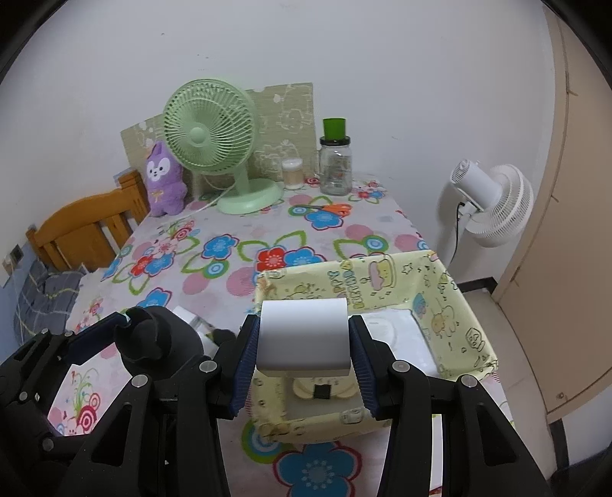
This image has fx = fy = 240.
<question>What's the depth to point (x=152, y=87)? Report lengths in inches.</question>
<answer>Its depth is about 16.6 in.</answer>
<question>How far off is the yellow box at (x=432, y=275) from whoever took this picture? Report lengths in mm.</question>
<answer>The depth is 231 mm.</answer>
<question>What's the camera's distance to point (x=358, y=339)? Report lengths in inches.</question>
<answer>It's about 3.8 in away.</answer>
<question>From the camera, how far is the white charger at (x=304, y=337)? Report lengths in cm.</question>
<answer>Looks like 10.9 cm.</answer>
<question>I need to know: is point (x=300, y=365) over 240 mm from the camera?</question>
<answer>no</answer>
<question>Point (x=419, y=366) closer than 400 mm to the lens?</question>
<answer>yes</answer>
